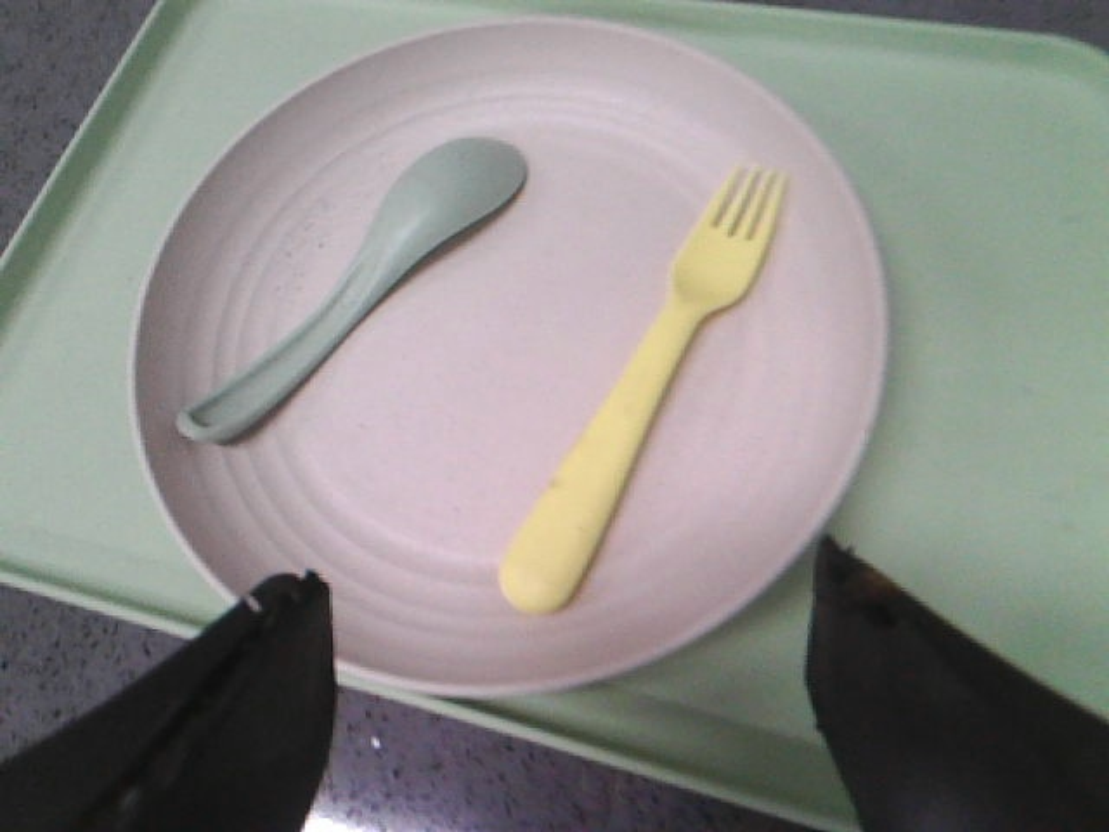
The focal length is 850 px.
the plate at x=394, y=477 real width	22 cm
